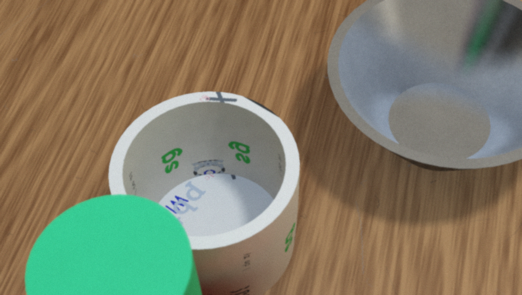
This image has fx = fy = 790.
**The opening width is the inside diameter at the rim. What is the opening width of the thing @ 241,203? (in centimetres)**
About 4.8 centimetres

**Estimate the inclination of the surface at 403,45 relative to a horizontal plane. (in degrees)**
About 57 degrees

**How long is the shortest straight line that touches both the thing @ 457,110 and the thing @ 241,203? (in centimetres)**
About 2.1 centimetres

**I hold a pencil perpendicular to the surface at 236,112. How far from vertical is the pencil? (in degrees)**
About 90 degrees

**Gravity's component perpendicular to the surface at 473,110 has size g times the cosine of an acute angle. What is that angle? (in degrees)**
About 0 degrees

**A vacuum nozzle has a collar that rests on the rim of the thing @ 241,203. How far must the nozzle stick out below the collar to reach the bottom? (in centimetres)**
About 3.8 centimetres

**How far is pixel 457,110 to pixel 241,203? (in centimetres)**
About 8.7 centimetres

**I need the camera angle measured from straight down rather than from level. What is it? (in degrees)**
About 36 degrees

